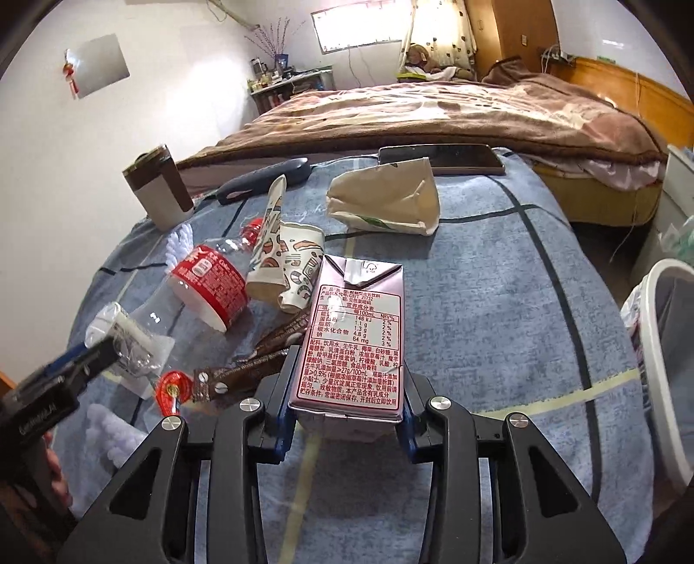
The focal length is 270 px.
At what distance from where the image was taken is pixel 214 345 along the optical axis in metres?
0.182

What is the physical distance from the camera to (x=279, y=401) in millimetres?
80

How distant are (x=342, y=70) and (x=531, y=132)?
7.691 ft

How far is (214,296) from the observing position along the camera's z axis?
15.7 cm

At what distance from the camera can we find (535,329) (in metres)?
0.127

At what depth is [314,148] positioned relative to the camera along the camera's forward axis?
23.36 inches

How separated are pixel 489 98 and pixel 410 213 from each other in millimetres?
1299

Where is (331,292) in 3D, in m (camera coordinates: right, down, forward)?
(-0.003, 0.002, 0.104)

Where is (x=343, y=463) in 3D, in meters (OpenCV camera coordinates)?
(0.002, 0.085, 0.111)

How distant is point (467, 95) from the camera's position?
0.956 m

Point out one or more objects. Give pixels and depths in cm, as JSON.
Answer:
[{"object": "pink strawberry milk carton", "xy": [353, 342], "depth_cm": 9.1}]

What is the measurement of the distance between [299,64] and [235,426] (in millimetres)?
2998

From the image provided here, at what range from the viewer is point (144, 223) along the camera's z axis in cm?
37.7

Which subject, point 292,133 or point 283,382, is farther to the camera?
point 292,133

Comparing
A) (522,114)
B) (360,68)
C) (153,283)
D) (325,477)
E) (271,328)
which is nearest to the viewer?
(325,477)

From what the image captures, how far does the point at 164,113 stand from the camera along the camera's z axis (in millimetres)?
1111

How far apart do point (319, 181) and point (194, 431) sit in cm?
31.0

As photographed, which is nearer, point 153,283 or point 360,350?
point 360,350
